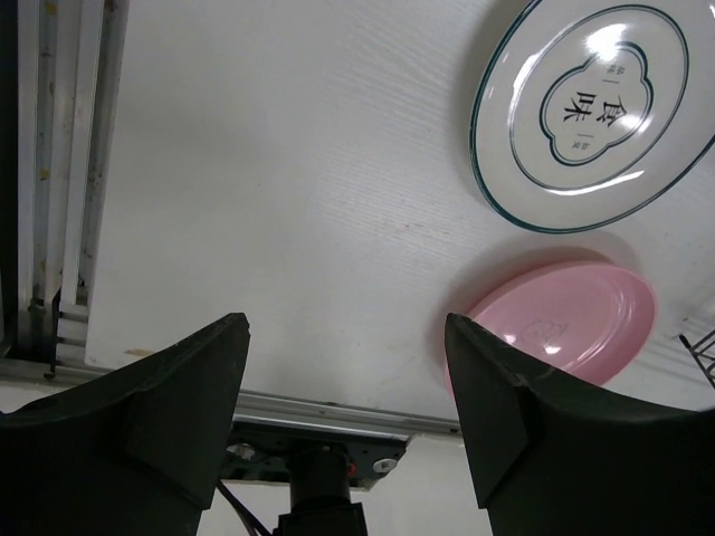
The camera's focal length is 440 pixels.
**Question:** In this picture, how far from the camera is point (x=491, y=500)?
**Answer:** The camera is 96 millimeters from point (x=491, y=500).

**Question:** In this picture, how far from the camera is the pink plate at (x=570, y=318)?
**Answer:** The camera is 411 millimeters from the pink plate at (x=570, y=318).

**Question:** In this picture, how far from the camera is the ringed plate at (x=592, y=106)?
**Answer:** The camera is 279 millimeters from the ringed plate at (x=592, y=106).

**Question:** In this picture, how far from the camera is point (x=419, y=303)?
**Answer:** The camera is 372 millimeters from point (x=419, y=303).

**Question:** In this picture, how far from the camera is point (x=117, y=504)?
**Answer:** The camera is 73 millimeters from point (x=117, y=504).

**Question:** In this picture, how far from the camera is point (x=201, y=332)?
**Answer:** The camera is 121 millimeters from point (x=201, y=332).

